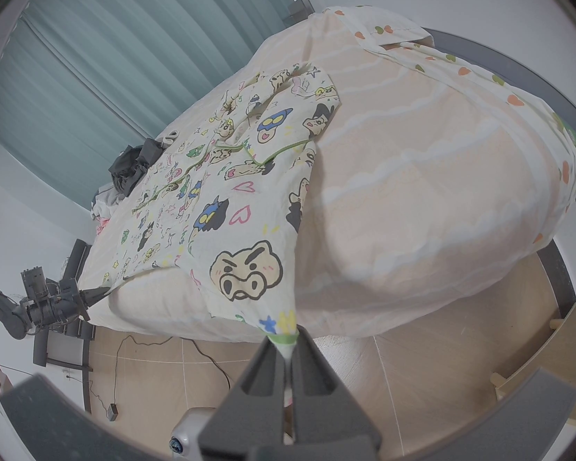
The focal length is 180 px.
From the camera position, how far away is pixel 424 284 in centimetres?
13.5

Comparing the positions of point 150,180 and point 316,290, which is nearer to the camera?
point 316,290

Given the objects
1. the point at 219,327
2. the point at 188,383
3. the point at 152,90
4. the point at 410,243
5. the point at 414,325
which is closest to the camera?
the point at 410,243

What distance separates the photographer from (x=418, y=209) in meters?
0.120

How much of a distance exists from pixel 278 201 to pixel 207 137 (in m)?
0.400

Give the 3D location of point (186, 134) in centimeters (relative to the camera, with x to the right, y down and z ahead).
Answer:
(-38.7, -36.8, 58.0)

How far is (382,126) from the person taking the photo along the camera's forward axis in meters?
0.164

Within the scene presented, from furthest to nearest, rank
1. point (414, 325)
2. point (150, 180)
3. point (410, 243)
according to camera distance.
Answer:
point (150, 180) > point (414, 325) > point (410, 243)

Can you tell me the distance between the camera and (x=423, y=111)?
146 millimetres

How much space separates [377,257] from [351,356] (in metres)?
0.454

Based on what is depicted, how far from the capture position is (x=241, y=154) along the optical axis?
0.211 m

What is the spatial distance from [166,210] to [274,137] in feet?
0.745

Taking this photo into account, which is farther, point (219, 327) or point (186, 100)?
point (186, 100)

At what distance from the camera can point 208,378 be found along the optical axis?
0.554 meters

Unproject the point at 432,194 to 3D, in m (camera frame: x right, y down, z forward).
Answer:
(0.113, -0.028, 0.117)

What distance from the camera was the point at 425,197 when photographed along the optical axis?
119 mm

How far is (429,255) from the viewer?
0.117 metres

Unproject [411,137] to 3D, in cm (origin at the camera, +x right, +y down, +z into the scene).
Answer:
(12.1, -9.1, 14.3)

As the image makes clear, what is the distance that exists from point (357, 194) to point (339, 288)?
8.3 cm

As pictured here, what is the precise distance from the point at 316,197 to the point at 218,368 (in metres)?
0.745

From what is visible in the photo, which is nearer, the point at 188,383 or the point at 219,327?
the point at 219,327

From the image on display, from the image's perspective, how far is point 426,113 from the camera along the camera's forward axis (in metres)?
0.144
